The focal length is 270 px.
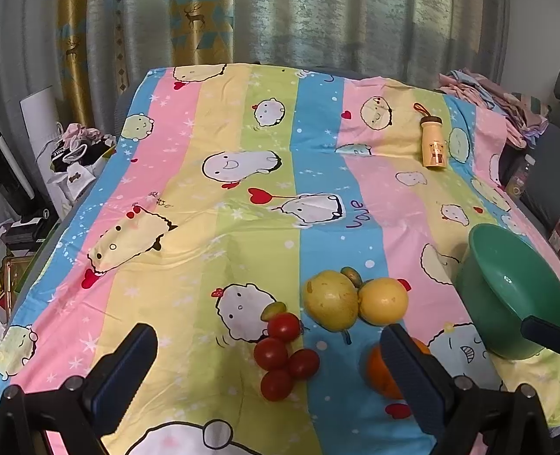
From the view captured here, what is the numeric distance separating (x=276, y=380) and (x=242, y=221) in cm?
23.0

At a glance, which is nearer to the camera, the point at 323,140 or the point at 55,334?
the point at 55,334

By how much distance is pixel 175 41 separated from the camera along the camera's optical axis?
32.35 inches

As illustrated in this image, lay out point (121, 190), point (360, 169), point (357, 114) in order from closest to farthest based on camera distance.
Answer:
1. point (121, 190)
2. point (360, 169)
3. point (357, 114)

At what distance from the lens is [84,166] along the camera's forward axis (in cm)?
57.9

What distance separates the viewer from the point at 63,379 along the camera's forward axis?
18.0 cm

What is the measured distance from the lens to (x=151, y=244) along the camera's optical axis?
35.4 centimetres

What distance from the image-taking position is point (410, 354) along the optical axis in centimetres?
8.1

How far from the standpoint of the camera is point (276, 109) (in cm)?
62.6

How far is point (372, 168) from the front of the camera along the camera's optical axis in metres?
0.553

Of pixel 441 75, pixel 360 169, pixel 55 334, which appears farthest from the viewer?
pixel 441 75

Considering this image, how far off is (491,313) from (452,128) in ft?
2.130

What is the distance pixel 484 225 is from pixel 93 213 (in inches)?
25.22

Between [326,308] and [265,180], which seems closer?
[326,308]

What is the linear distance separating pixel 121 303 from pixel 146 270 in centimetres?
5.8

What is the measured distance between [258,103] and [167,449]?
26.86 inches

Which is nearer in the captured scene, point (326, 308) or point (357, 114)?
point (326, 308)

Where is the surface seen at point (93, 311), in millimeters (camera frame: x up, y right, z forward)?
(-95, -221, 248)

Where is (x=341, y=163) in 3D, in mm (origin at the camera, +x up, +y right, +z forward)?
(147, 140, 581)

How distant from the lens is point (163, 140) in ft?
1.912

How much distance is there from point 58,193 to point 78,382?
29.59 inches

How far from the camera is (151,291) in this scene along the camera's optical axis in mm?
293

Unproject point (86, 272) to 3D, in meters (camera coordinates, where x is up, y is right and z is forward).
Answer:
(-0.056, -0.270, 0.297)
